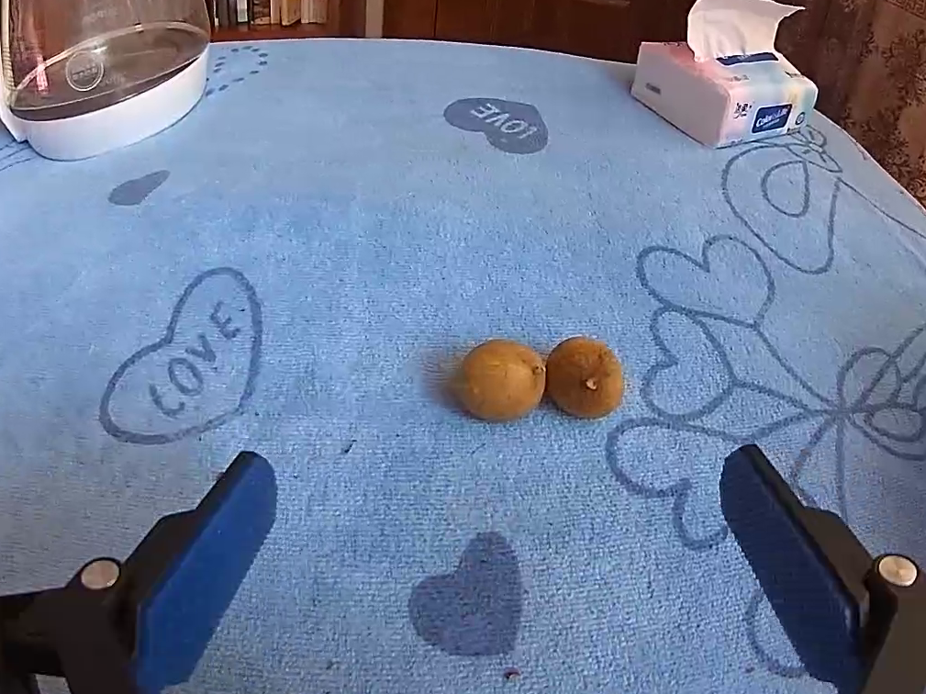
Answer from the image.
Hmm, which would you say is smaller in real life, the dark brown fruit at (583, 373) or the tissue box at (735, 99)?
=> dark brown fruit
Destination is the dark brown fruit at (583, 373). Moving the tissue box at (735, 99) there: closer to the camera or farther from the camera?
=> closer
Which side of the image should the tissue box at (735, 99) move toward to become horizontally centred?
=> left
